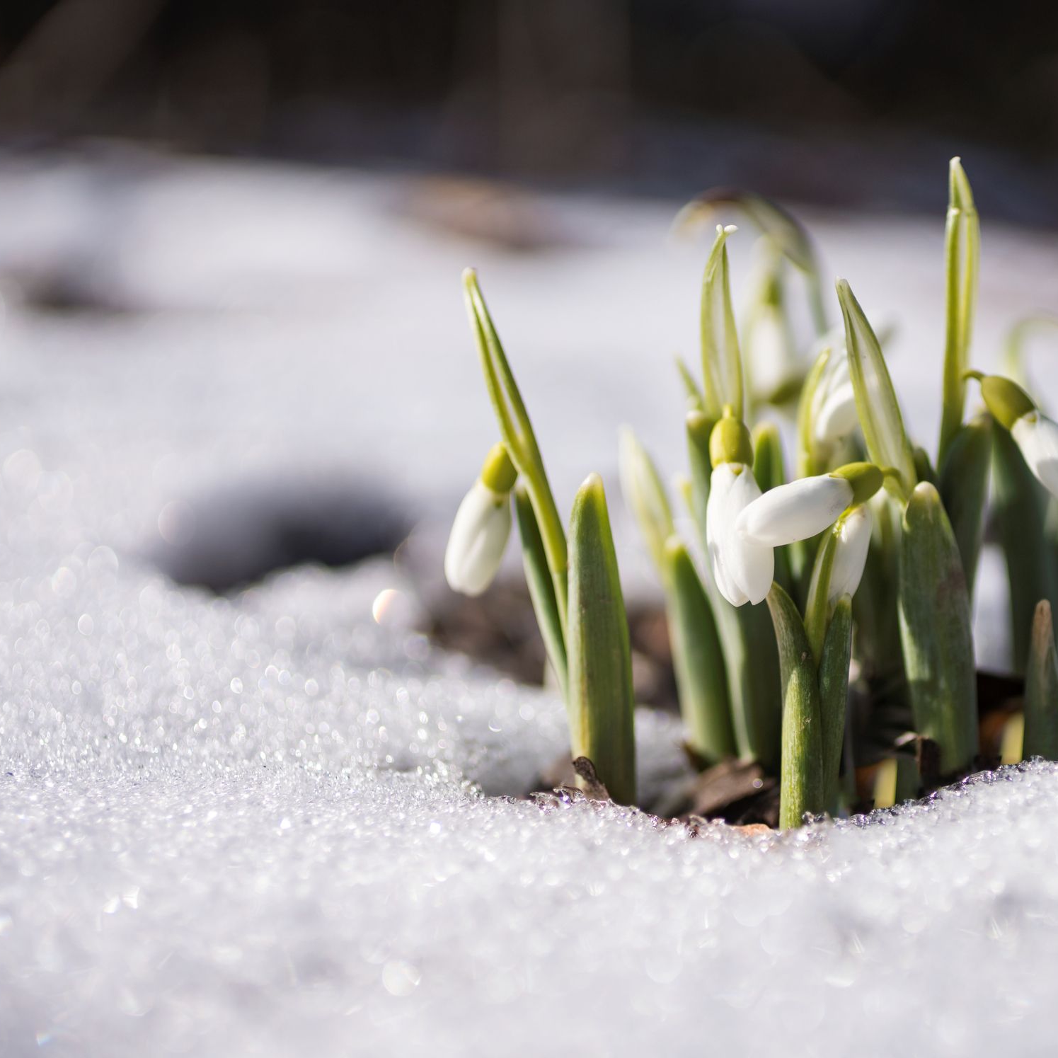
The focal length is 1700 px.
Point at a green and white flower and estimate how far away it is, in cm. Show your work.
Pixel: (806, 504)
Opposite edges: (739, 534), (882, 473)
Apparent span = √((882 - 739)² + (534 - 473)²) = 155 px
Actual span ≈ 1.8 cm
Distance = focal length × actual span / apparent span = 1700 × 1.8 / 155 = 19.7 cm
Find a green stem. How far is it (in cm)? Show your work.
Pixel: (516, 434)
Opposite edges: (466, 272), (565, 621)
Apparent span = √((565 - 466)² + (621 - 272)²) = 363 px
Actual span ≈ 4.7 cm
Distance = focal length × actual span / apparent span = 1700 × 4.7 / 363 = 22.0 cm
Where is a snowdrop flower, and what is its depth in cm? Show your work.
Pixel: (724, 513)
Opposite edges: (725, 407), (741, 605)
Apparent span = √((741 - 725)² + (605 - 407)²) = 199 px
Actual span ≈ 2.4 cm
Distance = focal length × actual span / apparent span = 1700 × 2.4 / 199 = 20.5 cm
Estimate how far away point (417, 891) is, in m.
0.195
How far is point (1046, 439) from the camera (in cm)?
21.1
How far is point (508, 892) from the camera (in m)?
0.196
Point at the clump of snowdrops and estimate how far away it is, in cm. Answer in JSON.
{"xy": [813, 540], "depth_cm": 22.9}
